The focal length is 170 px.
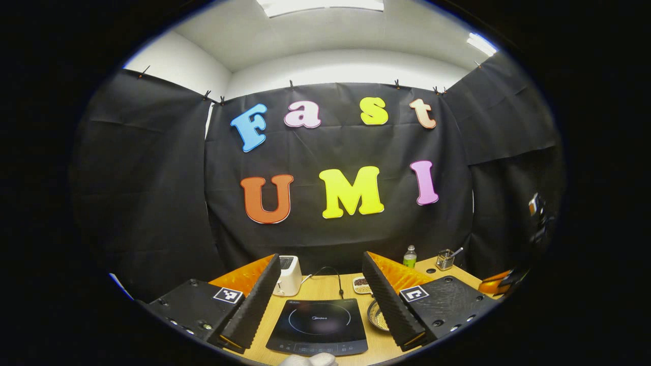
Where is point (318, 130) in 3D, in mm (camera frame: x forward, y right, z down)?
(853, -32, -341)

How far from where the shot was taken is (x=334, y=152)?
2.797 ft

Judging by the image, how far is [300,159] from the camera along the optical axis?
84.4 cm

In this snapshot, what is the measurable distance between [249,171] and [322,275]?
0.75 meters

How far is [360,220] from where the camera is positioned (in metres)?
0.81

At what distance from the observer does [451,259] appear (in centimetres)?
52.8

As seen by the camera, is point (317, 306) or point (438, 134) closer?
point (317, 306)

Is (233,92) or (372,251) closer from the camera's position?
(372,251)

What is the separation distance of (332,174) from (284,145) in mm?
322

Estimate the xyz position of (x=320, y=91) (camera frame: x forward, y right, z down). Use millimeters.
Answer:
(868, -23, -669)

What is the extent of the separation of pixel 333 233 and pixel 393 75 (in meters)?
1.37

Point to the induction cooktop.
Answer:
[320, 335]

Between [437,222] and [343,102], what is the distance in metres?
1.02

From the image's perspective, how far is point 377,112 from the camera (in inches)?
34.57

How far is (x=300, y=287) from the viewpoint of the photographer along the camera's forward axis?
1.936 feet

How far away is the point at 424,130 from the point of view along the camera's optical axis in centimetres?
87.0

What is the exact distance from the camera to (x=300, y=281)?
0.61 metres

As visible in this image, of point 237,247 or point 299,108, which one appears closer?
point 237,247
